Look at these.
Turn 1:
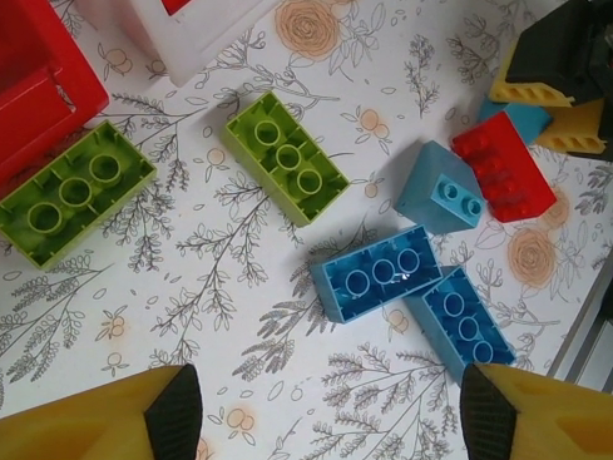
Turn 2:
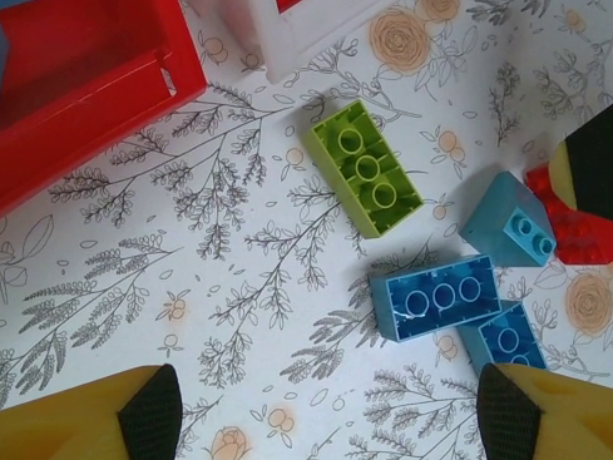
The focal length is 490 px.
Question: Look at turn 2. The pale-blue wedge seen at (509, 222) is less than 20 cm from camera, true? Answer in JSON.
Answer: {"value": false}

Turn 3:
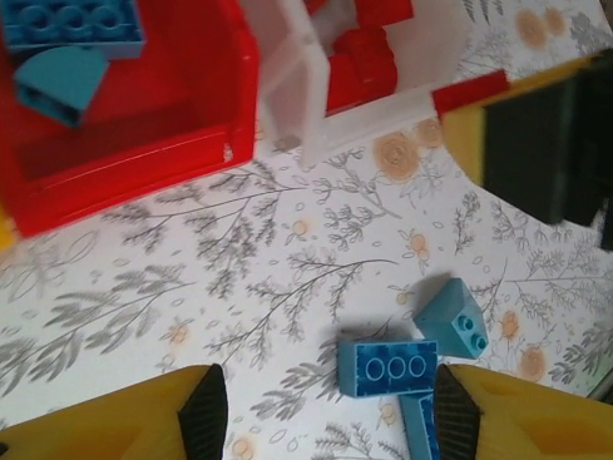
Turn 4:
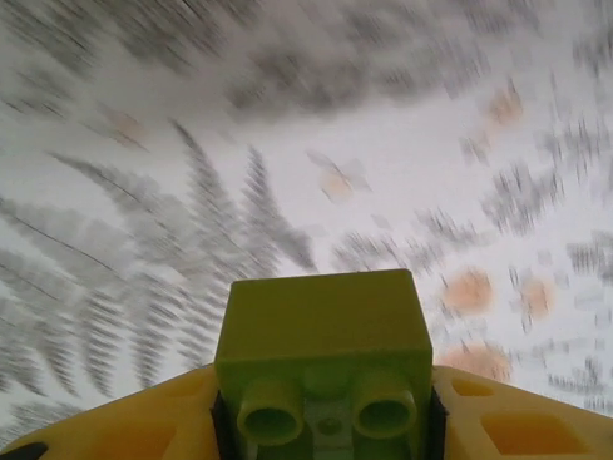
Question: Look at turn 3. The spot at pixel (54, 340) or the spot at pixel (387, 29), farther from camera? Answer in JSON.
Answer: {"value": "spot at pixel (387, 29)"}

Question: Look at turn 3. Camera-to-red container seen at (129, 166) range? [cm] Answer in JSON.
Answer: {"value_cm": 22.8}

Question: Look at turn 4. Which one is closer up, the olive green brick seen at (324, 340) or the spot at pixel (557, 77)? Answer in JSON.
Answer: {"value": "olive green brick seen at (324, 340)"}

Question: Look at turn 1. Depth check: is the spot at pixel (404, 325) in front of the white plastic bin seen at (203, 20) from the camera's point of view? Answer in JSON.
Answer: {"value": false}

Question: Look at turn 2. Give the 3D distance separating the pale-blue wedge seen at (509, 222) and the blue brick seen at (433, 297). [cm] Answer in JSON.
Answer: {"value_cm": 5.5}

